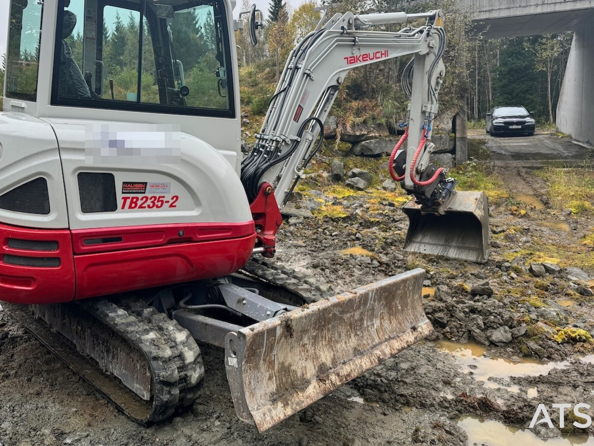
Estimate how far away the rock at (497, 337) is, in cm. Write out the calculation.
Edge pixels: (488, 339), (511, 333)
True size ≈ 18.5 cm
Size in the image = √((511 - 488)² + (339 - 333)²) = 24 px
Focal length ≈ 540 px
Depth = focal length · true size / size in the image = 540 · 18.5 / 24 = 416.2 cm
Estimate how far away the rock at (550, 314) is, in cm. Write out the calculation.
Edge pixels: (538, 313), (561, 314)
True size ≈ 19.5 cm
Size in the image = √((561 - 538)² + (314 - 313)²) = 23 px
Depth = focal length · true size / size in the image = 540 · 19.5 / 23 = 457.8 cm
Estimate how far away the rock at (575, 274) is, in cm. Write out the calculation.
Edge pixels: (565, 273), (588, 274)
True size ≈ 24.4 cm
Size in the image = √((588 - 565)² + (274 - 273)²) = 23 px
Depth = focal length · true size / size in the image = 540 · 24.4 / 23 = 572.9 cm
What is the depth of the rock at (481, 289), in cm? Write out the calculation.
Edge pixels: (469, 290), (493, 291)
True size ≈ 22.3 cm
Size in the image = √((493 - 469)² + (291 - 290)²) = 24 px
Depth = focal length · true size / size in the image = 540 · 22.3 / 24 = 501.8 cm
